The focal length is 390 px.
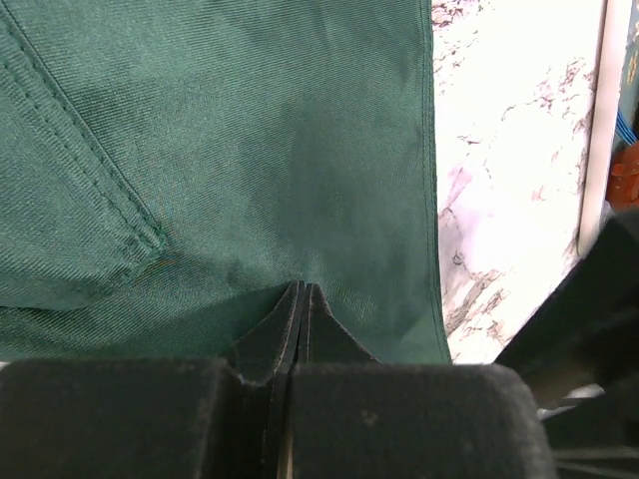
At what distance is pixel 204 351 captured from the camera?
130mm

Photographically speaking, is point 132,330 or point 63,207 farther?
point 132,330

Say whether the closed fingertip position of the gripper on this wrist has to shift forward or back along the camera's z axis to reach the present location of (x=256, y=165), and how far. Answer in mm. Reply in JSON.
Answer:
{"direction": "back", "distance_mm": 22}

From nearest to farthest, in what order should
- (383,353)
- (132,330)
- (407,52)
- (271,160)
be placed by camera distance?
(132,330) < (271,160) < (407,52) < (383,353)

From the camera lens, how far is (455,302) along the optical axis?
248mm

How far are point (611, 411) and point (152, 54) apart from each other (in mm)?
167

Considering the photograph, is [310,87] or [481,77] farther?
[481,77]

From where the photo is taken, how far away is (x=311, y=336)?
0.094 metres

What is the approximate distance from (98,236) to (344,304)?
104 mm

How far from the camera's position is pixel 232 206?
0.124 meters

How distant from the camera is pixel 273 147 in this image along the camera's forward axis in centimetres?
13.0

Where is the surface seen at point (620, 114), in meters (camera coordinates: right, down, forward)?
(0.263, -0.115, 0.341)

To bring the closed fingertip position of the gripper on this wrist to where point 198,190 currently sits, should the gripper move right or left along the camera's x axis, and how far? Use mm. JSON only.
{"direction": "left", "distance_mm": 30}

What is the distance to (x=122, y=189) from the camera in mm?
100

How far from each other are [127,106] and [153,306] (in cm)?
5.5

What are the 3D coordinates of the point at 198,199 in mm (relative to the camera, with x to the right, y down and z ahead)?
(-37, -13, 116)

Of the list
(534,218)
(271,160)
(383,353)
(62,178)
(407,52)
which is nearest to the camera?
(62,178)

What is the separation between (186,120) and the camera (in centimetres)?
10.8

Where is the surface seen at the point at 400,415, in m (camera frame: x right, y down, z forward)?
(0.006, 0.014, 0.031)

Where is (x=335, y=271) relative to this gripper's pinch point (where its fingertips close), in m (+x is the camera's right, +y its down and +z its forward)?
(0.012, -0.007, 0.014)

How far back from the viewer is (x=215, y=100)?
112 mm

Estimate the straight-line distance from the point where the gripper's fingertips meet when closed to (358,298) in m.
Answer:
0.037

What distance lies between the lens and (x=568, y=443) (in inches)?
5.01

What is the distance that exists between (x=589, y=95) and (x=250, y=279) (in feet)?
1.108

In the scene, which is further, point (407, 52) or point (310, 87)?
point (407, 52)

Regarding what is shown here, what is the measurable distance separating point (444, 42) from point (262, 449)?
184 mm

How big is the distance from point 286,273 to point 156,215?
2.11 inches
